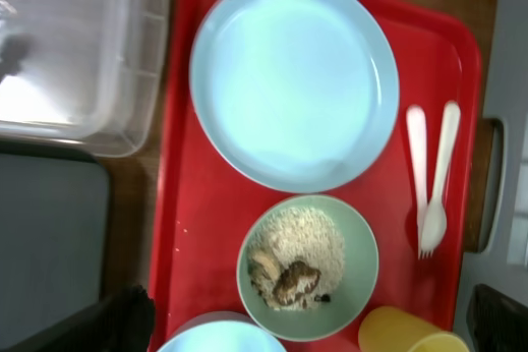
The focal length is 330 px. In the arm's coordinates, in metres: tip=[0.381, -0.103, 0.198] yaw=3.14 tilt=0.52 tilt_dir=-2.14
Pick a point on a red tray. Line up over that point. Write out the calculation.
Red tray: pixel (212, 202)
Going straight down, the gripper lands at: (241, 216)
Offset right in the image: about -0.025 m
Offset up in the image: about 0.012 m
Image right, in the arm's axes = (cos(yaw), sin(yaw)) = (cos(3.14), sin(3.14)) = (-1.000, 0.002)
Image up, in the arm's axes = (-sin(yaw), cos(yaw)) = (-0.002, -1.000)
Move = offset right * image right + offset up * image up = -0.025 * (-1.000, 0.002) + 0.012 * (-0.002, -1.000) = (0.025, -0.012) m
Goal = tip + move = (0.381, -0.103) + (0.025, -0.012) = (0.406, -0.115) m
Distance to move = sqrt(0.025^2 + (-0.012)^2) = 0.028 m
Lined up before the move (within 0.02 m)? 0.028 >= 0.02, so no
